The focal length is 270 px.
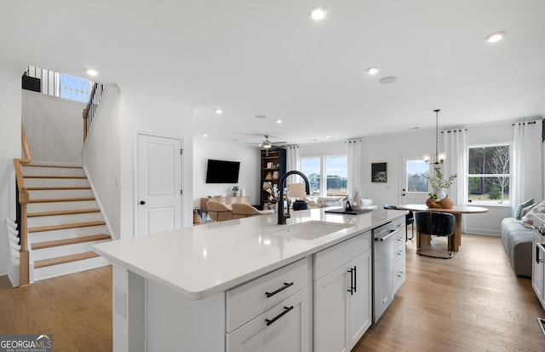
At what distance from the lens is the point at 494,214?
19.7 ft

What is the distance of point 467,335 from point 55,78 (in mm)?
8173

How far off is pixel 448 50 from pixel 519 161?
453cm

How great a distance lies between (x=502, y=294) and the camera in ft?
9.46

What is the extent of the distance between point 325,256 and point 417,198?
265 inches

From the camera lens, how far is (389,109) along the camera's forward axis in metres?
4.96

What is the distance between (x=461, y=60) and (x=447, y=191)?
4484mm

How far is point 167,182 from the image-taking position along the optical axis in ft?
14.2

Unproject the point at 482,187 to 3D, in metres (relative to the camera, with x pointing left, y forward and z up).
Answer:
(-4.97, 6.28, -0.28)

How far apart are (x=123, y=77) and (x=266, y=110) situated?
246cm

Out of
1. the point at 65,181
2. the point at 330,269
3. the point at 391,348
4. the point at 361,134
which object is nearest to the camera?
the point at 330,269

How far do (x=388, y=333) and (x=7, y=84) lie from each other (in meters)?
5.13

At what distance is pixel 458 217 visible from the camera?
4684 mm

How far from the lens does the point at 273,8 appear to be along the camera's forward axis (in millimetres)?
2070

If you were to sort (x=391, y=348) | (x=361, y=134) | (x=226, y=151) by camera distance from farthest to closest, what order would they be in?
(x=226, y=151)
(x=361, y=134)
(x=391, y=348)

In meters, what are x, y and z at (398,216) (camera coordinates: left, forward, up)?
(-1.25, 2.64, -0.41)

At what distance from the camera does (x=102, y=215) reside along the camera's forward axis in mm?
4367

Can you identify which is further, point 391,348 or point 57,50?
point 57,50

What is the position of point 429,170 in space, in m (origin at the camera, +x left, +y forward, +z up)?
(-4.11, 6.94, 0.13)

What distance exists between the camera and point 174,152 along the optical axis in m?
4.46

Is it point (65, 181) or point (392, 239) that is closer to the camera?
point (392, 239)

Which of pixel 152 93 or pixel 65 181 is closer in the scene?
pixel 152 93

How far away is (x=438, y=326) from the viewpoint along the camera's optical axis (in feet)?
7.39
